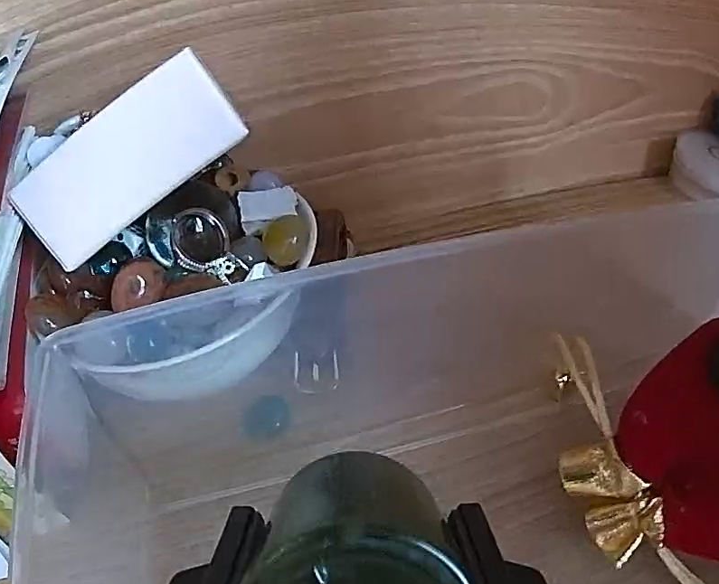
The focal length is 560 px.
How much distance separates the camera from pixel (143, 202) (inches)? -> 6 in
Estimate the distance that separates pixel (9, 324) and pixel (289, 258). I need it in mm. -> 95 mm
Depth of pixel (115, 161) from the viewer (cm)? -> 15 cm
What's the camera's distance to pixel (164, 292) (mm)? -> 165 mm
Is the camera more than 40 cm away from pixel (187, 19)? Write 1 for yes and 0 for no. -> 0
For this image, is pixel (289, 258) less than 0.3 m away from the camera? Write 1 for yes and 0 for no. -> 1
